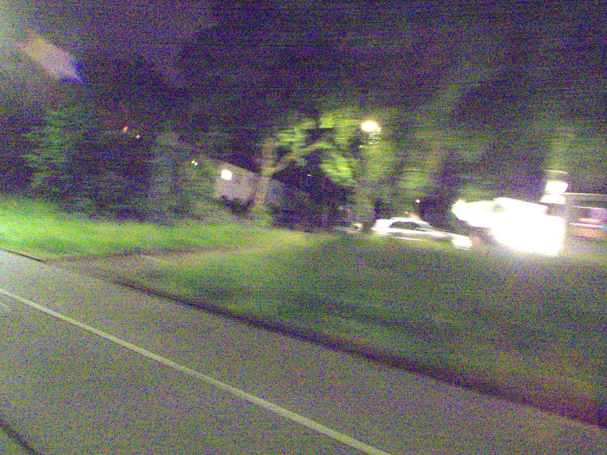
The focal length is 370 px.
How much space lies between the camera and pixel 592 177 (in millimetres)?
16424

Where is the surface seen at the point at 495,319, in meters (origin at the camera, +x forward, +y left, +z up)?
(5.28, -2.68, -1.24)

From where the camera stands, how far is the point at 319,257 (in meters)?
8.59

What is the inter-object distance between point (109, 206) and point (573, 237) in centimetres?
1978

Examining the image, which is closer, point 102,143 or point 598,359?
point 598,359

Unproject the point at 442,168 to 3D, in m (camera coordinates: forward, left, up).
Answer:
(13.01, -4.75, 1.93)

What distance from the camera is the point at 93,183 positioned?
15725 mm

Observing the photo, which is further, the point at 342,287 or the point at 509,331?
the point at 342,287

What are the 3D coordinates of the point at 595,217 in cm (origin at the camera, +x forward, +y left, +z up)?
(1652, -1251, 41)

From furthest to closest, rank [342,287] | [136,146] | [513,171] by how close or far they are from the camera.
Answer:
[136,146]
[513,171]
[342,287]

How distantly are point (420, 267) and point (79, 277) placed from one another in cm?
688

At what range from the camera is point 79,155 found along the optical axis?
15.7 metres

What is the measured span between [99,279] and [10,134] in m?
28.1

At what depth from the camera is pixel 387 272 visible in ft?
25.5

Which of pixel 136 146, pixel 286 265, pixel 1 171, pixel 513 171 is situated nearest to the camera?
pixel 286 265

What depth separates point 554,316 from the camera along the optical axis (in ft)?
17.7

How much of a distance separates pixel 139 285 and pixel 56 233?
18.8 feet

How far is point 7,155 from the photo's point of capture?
26197mm

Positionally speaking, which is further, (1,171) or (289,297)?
(1,171)

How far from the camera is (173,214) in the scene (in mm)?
16197

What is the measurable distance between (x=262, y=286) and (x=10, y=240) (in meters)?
8.05

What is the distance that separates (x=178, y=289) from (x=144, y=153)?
37.8 ft

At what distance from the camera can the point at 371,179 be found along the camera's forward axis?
50.5ft
